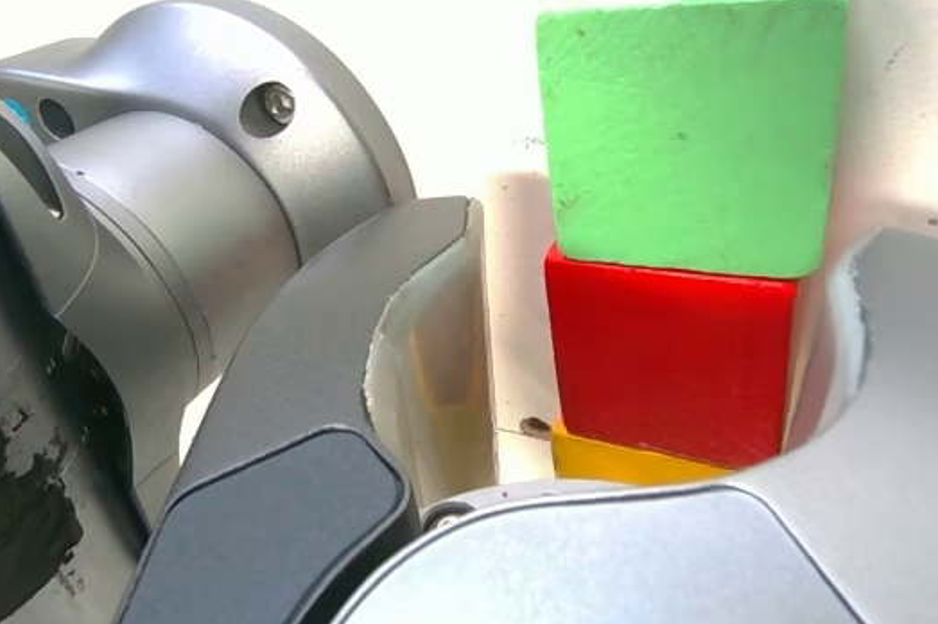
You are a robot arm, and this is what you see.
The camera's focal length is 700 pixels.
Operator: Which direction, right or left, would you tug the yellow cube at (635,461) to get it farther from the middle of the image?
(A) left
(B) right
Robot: (B) right
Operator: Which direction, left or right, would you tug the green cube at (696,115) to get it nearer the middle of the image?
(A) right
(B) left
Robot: (B) left
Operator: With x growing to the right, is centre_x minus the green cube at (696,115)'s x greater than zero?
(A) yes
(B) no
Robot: (B) no
